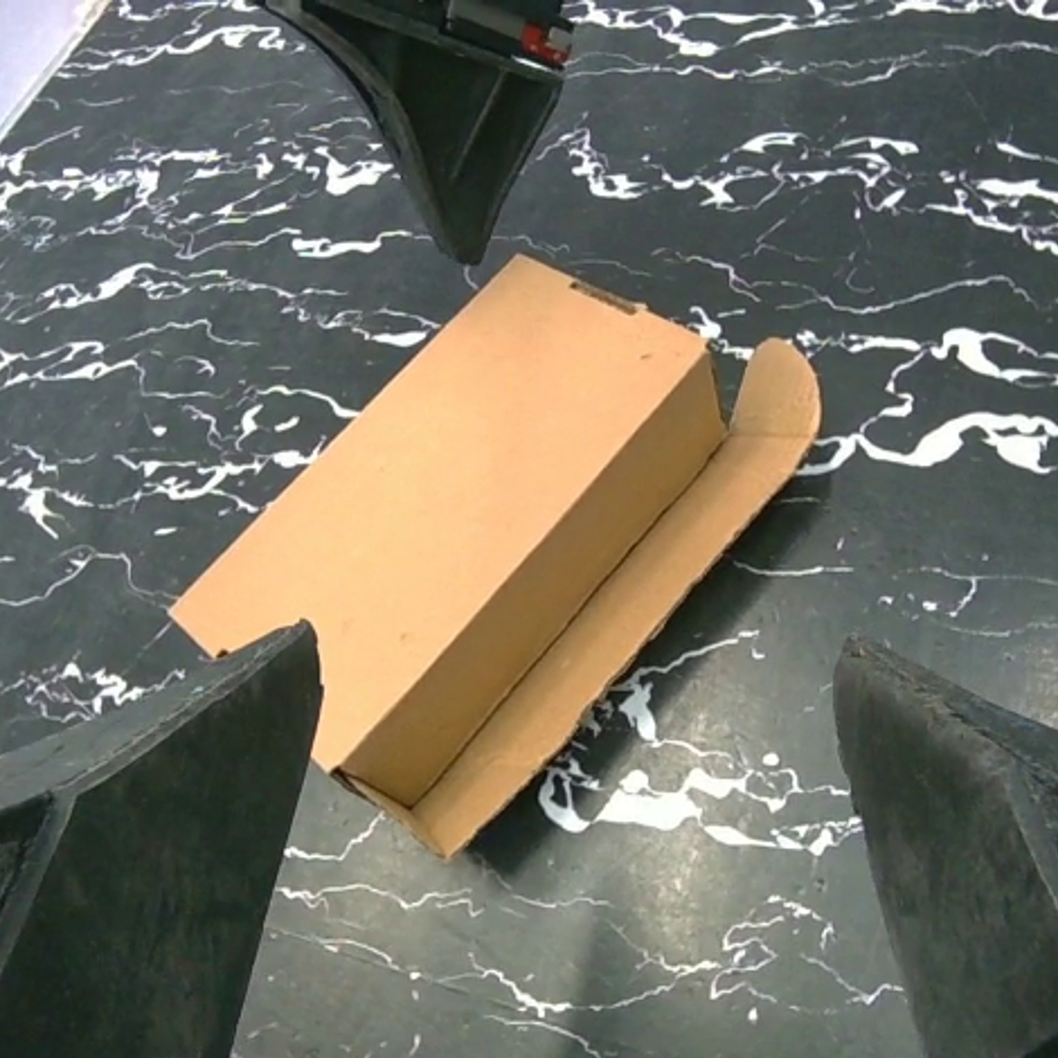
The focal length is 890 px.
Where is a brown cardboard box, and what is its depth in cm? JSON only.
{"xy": [512, 518], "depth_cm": 27.7}
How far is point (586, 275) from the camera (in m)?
0.395
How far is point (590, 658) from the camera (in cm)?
29.1
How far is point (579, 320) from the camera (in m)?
0.310
